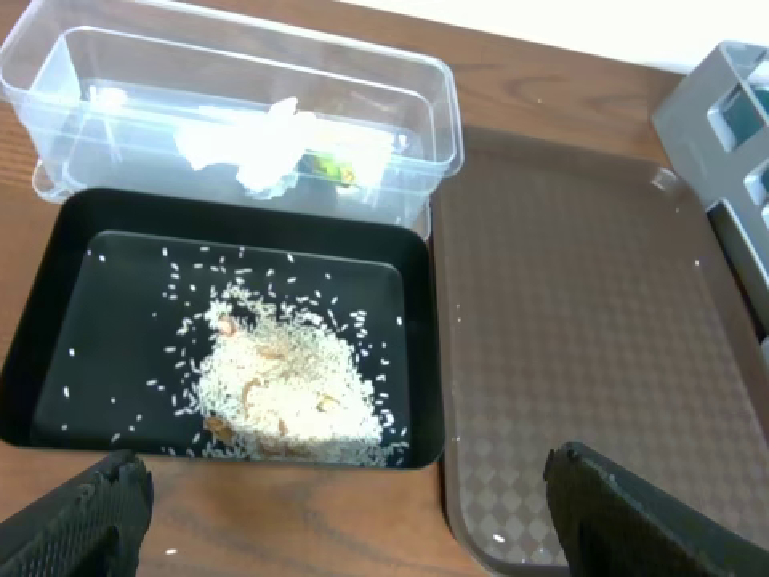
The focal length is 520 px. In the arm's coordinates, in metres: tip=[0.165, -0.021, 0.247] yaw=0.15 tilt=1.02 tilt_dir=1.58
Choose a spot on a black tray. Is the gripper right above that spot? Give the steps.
Black tray: at (100, 322)
Where the gripper would land: (247, 563)
Gap right in the image ≈ -0.118 m
Gap up in the image ≈ 0.149 m
Image right, in the arm's axes = (cos(yaw), sin(yaw)) = (cos(0.15), sin(0.15)) = (0.989, 0.149)
Image up, in the arm's axes = (-sin(yaw), cos(yaw)) = (-0.149, 0.989)
Move = gap right × image right + gap up × image up = -0.118 × (0.989, 0.149) + 0.149 × (-0.149, 0.989) = (-0.139, 0.130) m
New position = tip + move = (0.165, -0.021) + (-0.139, 0.130) = (0.026, 0.109) m
Length of the move = √((-0.139)² + 0.130²) = 0.190 m
Lined up (within 0.02 m)? 0.190 ≥ 0.02, so no
